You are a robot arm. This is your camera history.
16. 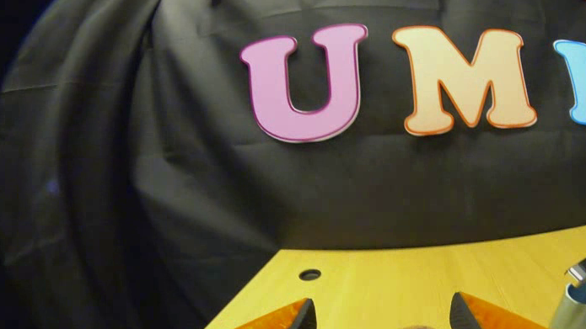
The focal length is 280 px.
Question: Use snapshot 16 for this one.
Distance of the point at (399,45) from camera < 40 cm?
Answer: No.

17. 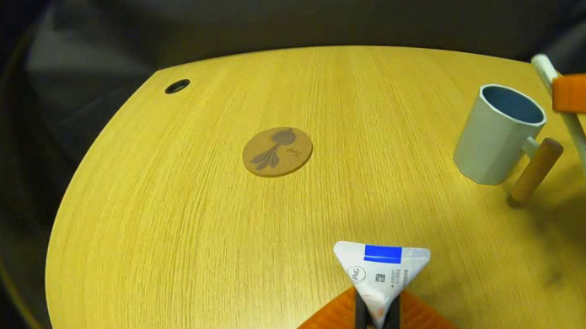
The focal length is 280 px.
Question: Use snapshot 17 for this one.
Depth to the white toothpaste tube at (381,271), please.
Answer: Approximately 11 cm.

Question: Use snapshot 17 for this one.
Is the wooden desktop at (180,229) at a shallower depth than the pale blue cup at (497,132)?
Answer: No.

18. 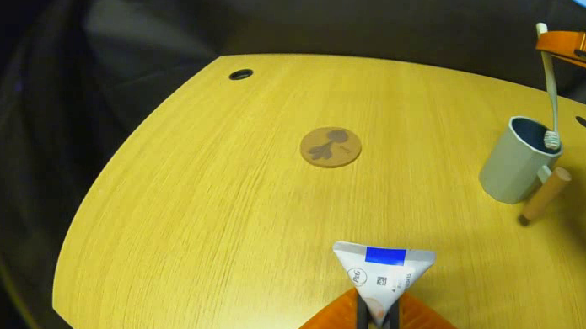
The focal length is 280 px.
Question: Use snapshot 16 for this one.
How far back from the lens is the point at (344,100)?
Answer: Approximately 63 cm.

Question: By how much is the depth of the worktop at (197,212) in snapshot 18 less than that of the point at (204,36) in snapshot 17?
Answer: 24 cm.

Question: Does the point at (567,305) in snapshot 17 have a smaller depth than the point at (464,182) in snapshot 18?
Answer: Yes.

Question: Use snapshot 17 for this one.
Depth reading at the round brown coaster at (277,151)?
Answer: Approximately 27 cm.

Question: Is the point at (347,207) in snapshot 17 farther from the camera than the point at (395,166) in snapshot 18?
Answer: No.

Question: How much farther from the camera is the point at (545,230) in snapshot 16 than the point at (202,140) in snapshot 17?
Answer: 21 cm.

